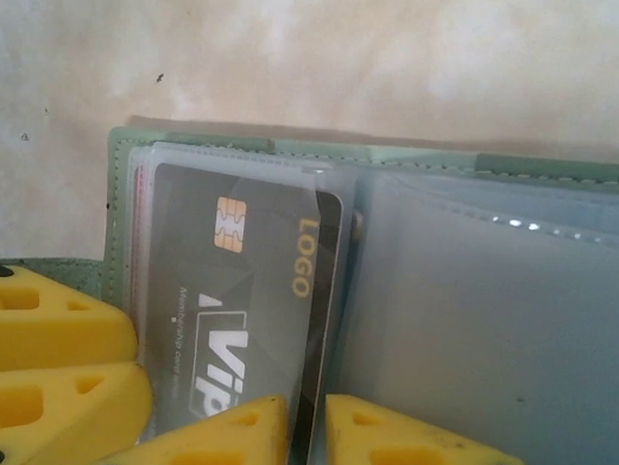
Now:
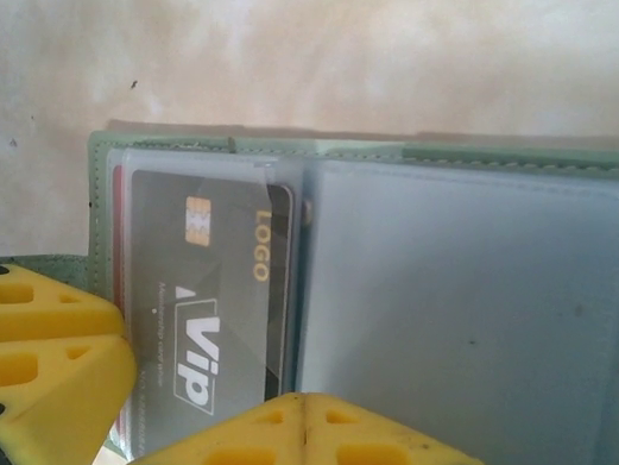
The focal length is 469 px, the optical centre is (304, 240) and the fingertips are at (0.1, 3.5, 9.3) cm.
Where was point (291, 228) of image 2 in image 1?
[340, 242]
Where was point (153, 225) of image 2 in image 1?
[177, 227]
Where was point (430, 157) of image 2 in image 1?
[508, 171]
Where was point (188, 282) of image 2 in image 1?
[214, 290]
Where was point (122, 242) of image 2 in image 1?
[141, 245]
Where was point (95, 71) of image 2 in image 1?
[117, 63]
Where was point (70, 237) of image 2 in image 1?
[84, 238]
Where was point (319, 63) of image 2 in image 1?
[374, 59]
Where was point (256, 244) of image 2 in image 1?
[297, 255]
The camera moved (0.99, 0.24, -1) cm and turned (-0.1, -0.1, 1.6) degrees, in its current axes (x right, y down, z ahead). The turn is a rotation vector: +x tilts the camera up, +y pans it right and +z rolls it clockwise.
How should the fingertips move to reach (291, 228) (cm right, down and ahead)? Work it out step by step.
Match in image 1: (340, 242)
Lens distortion: small
Corrected for the turn = (340, 242) rotated by (0.1, 0.1, -1.6) degrees = (341, 240)
Disparity in x = 341 - 291 = 50 px
Pixels from centre = 341 - 304 = 37 px
Depth = (focal length × move right - pixels from centre × move ahead) / disparity = (469 × 0.99 - 37 × (-1)) / 50 = (464.31 - (-37)) / 50 = 501.31 / 50 = 10.0 cm
Right of the camera = (x - centre x) × depth / focal length = (291 - 304) × 10.0 / 469 = -0.3 cm
Down from the camera = (y - centre y) × depth / focal length = (228 - 240) × 10.0 / 469 = -0.3 cm
From the fingertips = (right, down, depth) - fingertips = (-0.3, -0.3, 10.0) - (0.1, 3.5, 9.3) = (-0.4, -3.8, 0.7) cm
Between the fingers? no
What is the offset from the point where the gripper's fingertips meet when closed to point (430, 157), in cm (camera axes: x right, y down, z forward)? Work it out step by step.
Match in image 1: (508, 171)
Lens distortion: small
Corrected for the turn = (508, 171) rotated by (0.1, 0.1, -1.6) degrees = (507, 164)
Disparity in x = 507 - 430 = 77 px
Pixels from centre = 507 - 304 = 203 px
Depth = (focal length × move right - pixels from centre × move ahead) / disparity = (469 × 0.99 - 203 × (-1)) / 77 = (464.31 - (-203)) / 77 = 667.31 / 77 = 8.7 cm
Right of the camera = (x - centre x) × depth / focal length = (430 - 304) × 8.7 / 469 = 2.3 cm
Down from the camera = (y - centre y) × depth / focal length = (157 - 240) × 8.7 / 469 = -1.5 cm
From the fingertips = (right, down, depth) - fingertips = (2.3, -1.5, 8.7) - (0.1, 3.5, 9.3) = (2.2, -5.0, -0.6) cm
Between the fingers? no
